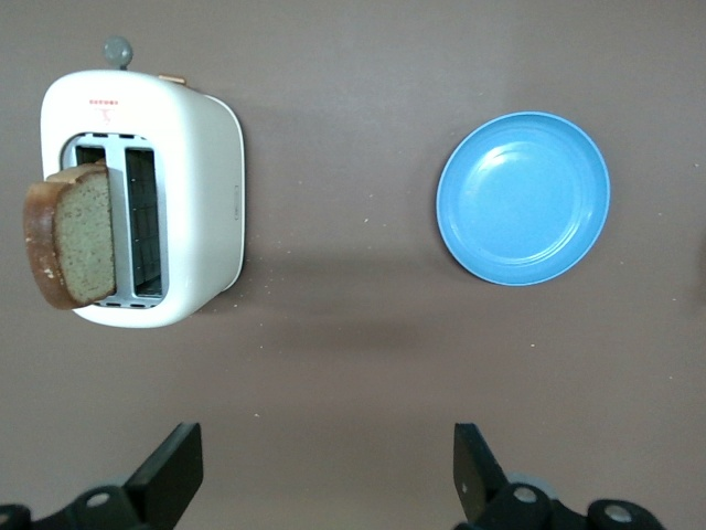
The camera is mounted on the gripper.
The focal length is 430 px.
Input: Suppose the gripper grabbed at its current spot and missed the toaster; from the camera's view, was the miss to the left or right of the toaster?
Output: right
Input: Would cropping away the right half of the photo leave the toaster in it?
Output: yes
